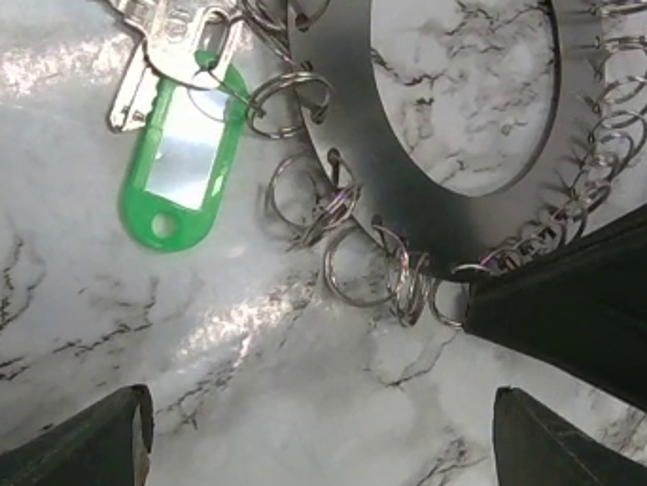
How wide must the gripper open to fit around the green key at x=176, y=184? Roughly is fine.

1 inch

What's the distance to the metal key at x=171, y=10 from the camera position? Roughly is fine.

7 inches

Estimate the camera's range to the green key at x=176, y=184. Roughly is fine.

7 inches

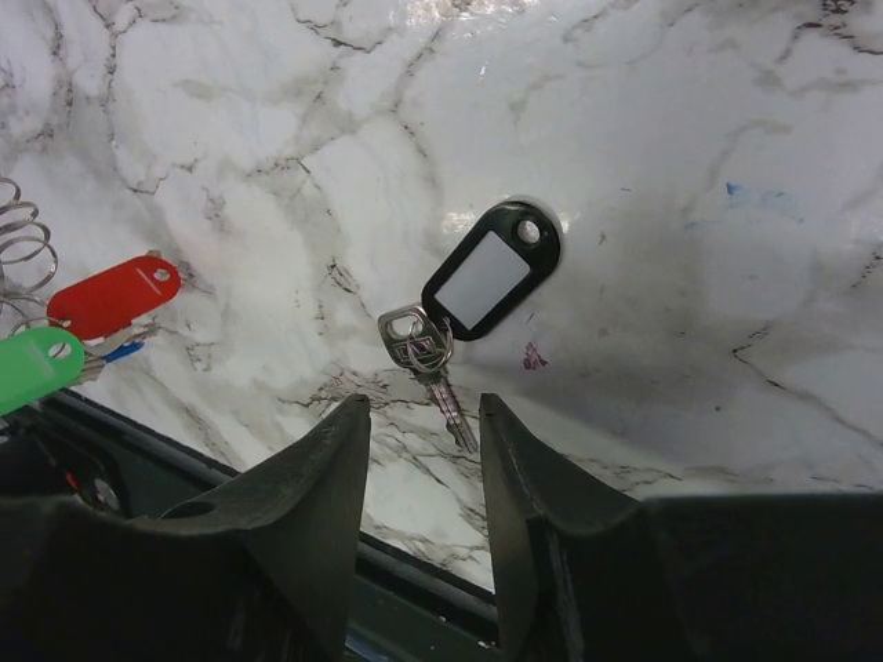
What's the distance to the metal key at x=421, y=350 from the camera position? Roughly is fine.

7 inches

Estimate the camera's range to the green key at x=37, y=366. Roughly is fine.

7 inches

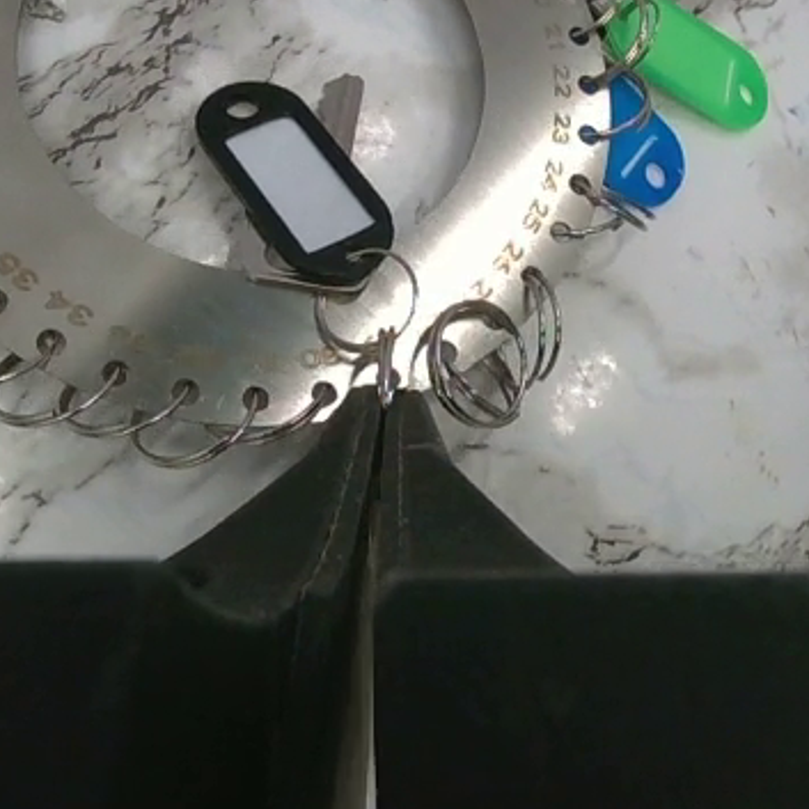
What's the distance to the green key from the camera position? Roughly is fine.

8 inches

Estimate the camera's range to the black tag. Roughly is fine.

6 inches

